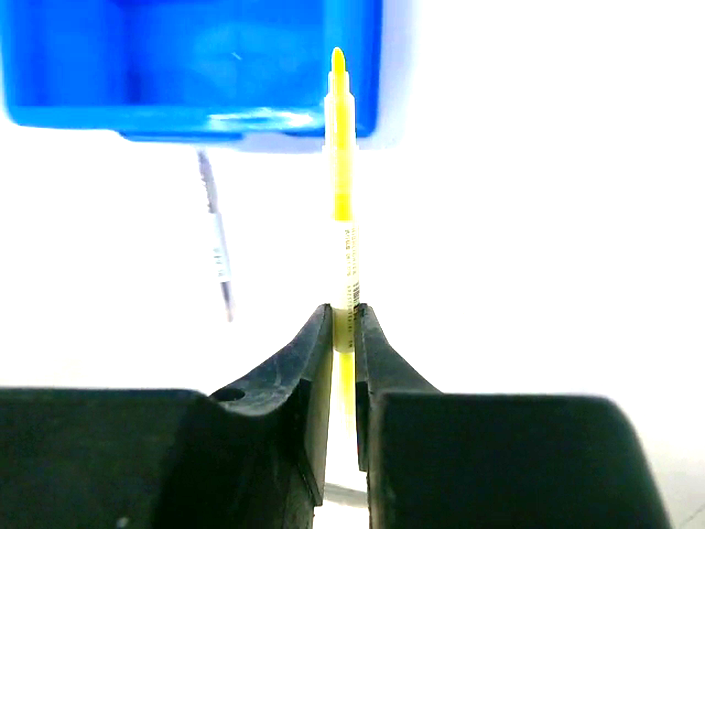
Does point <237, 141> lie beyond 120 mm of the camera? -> Yes
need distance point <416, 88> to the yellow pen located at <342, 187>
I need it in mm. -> Between point <416, 88> and the yellow pen located at <342, 187>, the distance is 162 mm.
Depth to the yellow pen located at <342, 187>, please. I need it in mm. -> The distance between the lens and the yellow pen located at <342, 187> is 121 mm.
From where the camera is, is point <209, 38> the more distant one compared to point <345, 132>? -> Yes
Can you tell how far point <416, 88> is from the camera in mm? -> The distance from the camera to point <416, 88> is 255 mm.
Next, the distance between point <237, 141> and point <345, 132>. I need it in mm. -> From point <237, 141> to point <345, 132> it is 198 mm.
